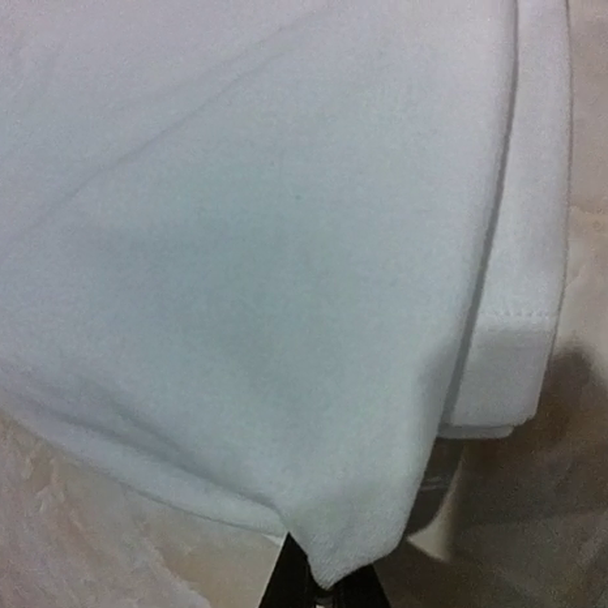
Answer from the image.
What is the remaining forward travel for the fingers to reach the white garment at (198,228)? About 0.047 metres.
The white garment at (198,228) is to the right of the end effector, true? No.
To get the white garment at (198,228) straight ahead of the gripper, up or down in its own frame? Up.
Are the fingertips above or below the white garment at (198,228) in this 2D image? Below.
